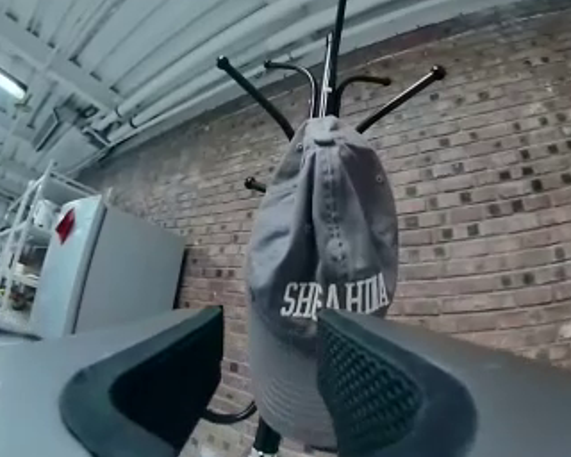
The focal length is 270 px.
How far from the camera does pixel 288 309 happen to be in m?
0.205

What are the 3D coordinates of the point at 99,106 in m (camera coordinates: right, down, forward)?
(-1.777, -1.082, 2.027)

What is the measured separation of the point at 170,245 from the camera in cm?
135.3

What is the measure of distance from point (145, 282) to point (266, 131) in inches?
40.57

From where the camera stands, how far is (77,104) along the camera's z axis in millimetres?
2242

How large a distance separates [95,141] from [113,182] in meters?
0.560

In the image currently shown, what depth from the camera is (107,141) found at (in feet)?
7.429

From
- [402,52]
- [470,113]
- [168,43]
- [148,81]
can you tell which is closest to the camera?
[470,113]

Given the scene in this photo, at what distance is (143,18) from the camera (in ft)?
4.544

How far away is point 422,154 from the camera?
996mm

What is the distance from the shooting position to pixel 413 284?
91.0 centimetres

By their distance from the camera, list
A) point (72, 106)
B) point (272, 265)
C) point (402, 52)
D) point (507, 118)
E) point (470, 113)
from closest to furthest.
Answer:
point (272, 265), point (507, 118), point (470, 113), point (402, 52), point (72, 106)

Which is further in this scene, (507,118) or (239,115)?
(239,115)

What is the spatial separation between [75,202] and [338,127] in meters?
1.382

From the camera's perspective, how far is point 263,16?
3.616ft

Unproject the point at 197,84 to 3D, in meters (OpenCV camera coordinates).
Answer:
(-0.598, -0.950, 1.573)

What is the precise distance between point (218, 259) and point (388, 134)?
3.303 ft

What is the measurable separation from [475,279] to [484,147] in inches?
19.25

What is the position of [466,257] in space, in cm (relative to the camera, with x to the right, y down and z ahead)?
(60.5, 12.1, 84.0)

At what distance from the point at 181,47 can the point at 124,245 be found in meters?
1.542

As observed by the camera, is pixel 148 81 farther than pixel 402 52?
Yes

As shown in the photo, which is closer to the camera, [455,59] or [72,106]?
[455,59]

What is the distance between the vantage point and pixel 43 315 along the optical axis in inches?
39.07
